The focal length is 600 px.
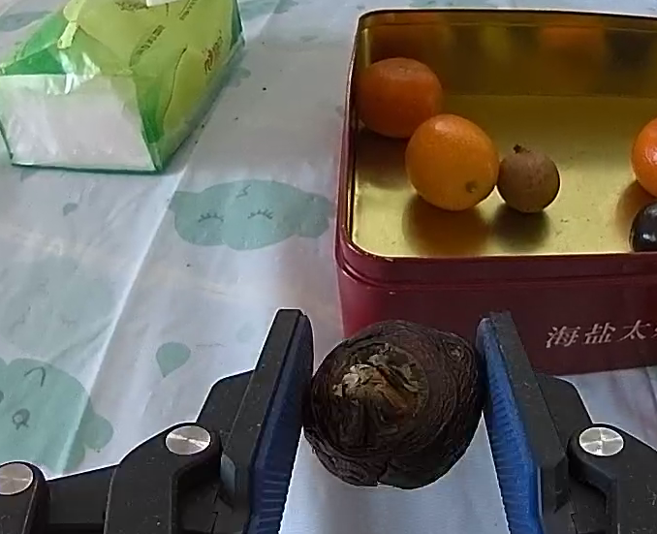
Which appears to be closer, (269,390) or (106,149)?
(269,390)

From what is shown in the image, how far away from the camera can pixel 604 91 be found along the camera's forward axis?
11.38 inches

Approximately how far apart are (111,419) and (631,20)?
29.4 centimetres

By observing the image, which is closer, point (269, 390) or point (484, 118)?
point (269, 390)

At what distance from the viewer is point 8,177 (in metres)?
0.274

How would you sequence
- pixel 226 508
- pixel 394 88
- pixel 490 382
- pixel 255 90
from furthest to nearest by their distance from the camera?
pixel 255 90
pixel 394 88
pixel 490 382
pixel 226 508

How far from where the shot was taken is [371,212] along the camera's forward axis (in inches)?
9.41

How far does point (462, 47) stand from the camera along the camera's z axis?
0.279 m

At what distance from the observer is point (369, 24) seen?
0.881ft

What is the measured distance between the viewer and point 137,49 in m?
0.252

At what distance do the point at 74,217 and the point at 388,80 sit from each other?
0.154m

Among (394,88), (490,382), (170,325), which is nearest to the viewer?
(490,382)

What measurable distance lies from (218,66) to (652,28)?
235 mm

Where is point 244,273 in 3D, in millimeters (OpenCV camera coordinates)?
(-31, 3, 218)

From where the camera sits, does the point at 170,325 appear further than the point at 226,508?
Yes

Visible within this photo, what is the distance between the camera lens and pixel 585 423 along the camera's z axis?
0.088m

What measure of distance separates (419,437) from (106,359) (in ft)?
0.417

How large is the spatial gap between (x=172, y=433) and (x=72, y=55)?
0.714ft

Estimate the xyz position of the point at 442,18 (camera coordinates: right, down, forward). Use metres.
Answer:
(0.055, -0.121, 0.270)

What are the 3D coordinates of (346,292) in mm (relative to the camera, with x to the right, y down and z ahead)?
(5, 7, 163)

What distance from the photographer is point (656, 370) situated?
0.563 ft

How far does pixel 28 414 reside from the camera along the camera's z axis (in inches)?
6.96

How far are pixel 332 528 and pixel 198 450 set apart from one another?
0.081m
